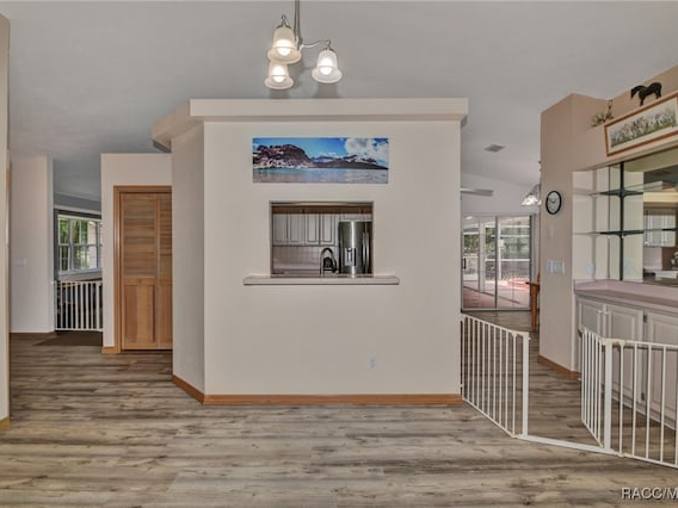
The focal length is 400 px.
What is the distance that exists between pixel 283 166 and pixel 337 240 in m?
2.08

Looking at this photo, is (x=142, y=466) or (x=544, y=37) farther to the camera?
(x=544, y=37)

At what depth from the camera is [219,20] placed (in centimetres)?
356

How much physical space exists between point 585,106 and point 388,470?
4164mm

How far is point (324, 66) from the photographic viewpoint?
8.32 feet

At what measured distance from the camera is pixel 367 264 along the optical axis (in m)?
4.31

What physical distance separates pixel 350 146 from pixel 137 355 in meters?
3.93

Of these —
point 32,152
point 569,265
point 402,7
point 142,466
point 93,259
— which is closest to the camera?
point 142,466

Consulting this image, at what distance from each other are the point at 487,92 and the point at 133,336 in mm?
5518

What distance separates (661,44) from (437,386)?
11.5ft

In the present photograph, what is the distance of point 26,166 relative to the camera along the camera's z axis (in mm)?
6086

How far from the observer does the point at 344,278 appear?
3600 mm

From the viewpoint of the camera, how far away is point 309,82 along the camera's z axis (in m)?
4.69

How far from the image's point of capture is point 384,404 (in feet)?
11.8

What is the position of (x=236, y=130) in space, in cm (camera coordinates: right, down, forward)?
(-92, -111, 357)

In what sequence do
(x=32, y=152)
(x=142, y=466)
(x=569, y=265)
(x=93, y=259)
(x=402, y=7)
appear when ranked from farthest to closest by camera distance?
(x=93, y=259)
(x=32, y=152)
(x=569, y=265)
(x=402, y=7)
(x=142, y=466)

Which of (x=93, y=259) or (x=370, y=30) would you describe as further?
(x=93, y=259)

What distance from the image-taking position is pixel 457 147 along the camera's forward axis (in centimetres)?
360

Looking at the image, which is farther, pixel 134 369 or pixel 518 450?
pixel 134 369

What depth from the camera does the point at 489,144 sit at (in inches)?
267

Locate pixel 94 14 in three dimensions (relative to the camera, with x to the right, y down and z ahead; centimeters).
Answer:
(-209, -205, 336)

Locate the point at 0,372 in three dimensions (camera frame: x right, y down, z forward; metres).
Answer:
(-2.63, 0.92, 3.03)

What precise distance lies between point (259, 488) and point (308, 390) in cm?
126
